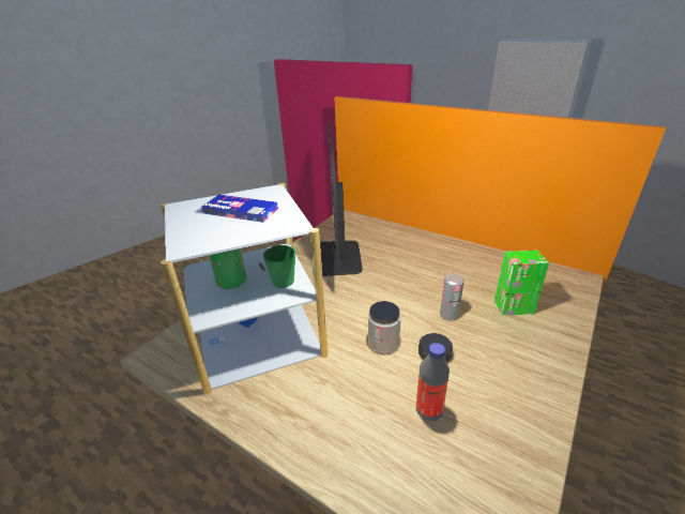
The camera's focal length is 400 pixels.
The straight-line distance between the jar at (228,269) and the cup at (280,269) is 13 cm.
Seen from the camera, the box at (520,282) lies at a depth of 109 cm.
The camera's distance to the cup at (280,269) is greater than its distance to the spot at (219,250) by 15 cm.
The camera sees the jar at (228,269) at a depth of 95 cm.
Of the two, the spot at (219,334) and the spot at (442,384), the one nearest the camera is the spot at (442,384).
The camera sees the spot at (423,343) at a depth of 102 cm.
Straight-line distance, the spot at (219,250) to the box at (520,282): 79 cm.
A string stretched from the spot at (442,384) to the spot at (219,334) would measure 63 cm.
